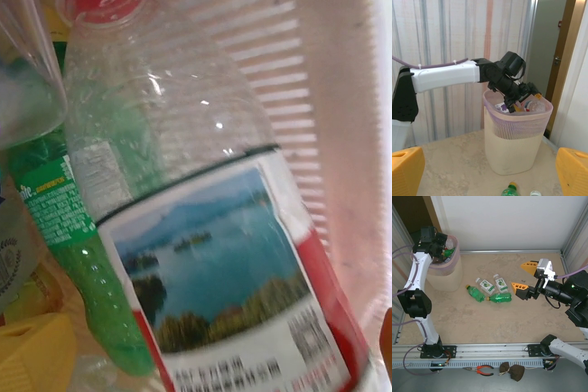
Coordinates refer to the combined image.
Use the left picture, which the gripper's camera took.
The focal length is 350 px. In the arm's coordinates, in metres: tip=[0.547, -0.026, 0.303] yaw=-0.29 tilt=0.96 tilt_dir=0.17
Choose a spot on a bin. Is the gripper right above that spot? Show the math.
Bin: pixel (333, 92)
Where the gripper would land: (80, 275)
Offset right in the picture ≈ 0.037 m
Offset up in the picture ≈ 0.065 m
Picture right, in the arm's axes = (cos(yaw), sin(yaw)) = (cos(-0.29), sin(-0.29)) = (0.958, -0.286)
Picture up, in the arm's axes = (-sin(yaw), cos(yaw)) = (0.286, 0.958)
Move = offset right · picture right + offset up · picture up = 0.037 · (0.958, -0.286) + 0.065 · (0.286, 0.958) = (0.054, 0.052) m
Target = tip + move = (0.547, -0.026) + (0.054, 0.052) = (0.601, 0.026) m
Distance to move = √(0.054² + 0.052²) = 0.075 m
Lined up (within 0.02 m)? 0.075 ≥ 0.02, so no
